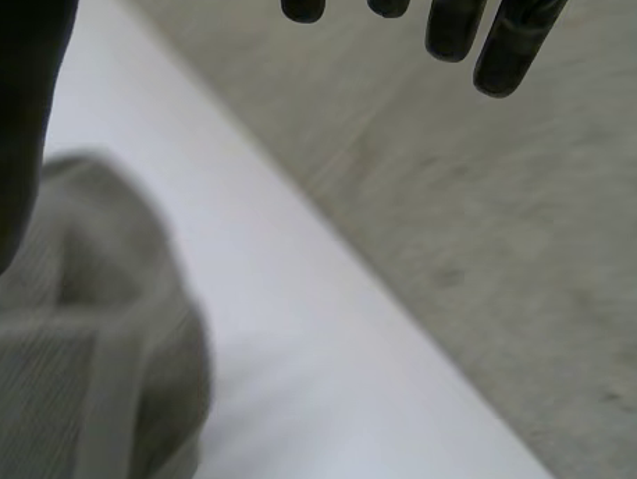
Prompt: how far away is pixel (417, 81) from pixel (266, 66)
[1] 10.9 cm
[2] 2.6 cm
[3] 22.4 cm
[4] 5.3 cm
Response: [3] 22.4 cm

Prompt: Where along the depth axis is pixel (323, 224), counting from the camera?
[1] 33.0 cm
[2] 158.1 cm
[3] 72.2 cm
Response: [3] 72.2 cm

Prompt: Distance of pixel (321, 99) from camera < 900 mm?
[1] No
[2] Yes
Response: [2] Yes

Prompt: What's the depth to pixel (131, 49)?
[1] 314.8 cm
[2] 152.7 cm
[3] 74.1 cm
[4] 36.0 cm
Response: [3] 74.1 cm

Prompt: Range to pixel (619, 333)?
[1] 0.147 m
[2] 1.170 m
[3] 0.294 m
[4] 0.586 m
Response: [4] 0.586 m

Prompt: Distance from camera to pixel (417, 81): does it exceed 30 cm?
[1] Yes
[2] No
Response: [1] Yes

